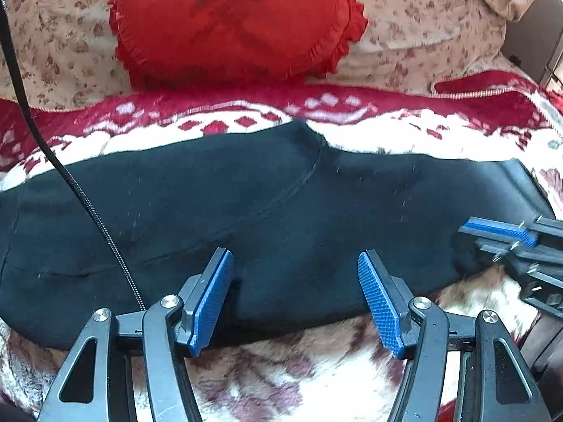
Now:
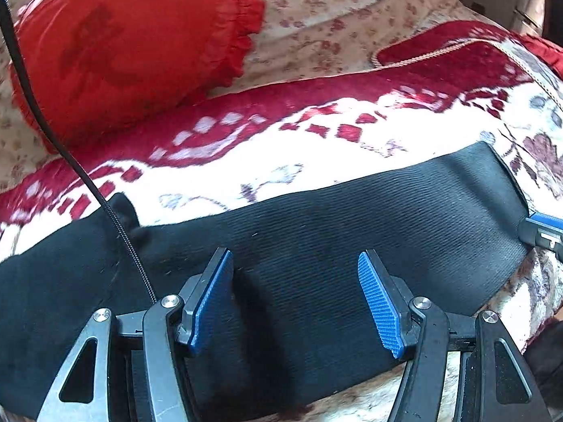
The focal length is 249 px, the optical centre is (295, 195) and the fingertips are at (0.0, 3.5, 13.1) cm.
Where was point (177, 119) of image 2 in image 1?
[299, 89]
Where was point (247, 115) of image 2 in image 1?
[365, 103]
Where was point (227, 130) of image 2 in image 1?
[352, 108]
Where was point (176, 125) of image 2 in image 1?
[301, 93]
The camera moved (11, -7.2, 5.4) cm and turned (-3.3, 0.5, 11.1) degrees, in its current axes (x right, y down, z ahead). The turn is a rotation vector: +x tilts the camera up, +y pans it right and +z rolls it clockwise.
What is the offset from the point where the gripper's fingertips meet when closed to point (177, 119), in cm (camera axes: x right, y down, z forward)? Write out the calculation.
In image 1: (299, 89)
Lens distortion: too large to triangulate
Estimated depth ≈ 25.6 cm
Right of the camera ≈ -13.7 cm
Down from the camera ≈ -8.8 cm
Offset = (right, down, depth) - fingertips = (-13.7, -8.8, 25.6) - (0.0, 3.5, 13.1) = (-13.7, -12.3, 12.5) cm
Between the fingers? no
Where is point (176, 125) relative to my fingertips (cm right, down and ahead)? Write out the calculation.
In image 1: (301, 93)
Lens distortion: too large to triangulate
Estimated depth ≈ 24.8 cm
Right of the camera ≈ -13.3 cm
Down from the camera ≈ -7.8 cm
Offset = (right, down, depth) - fingertips = (-13.3, -7.8, 24.8) - (0.0, 3.5, 13.1) = (-13.3, -11.3, 11.7) cm
Between the fingers? no
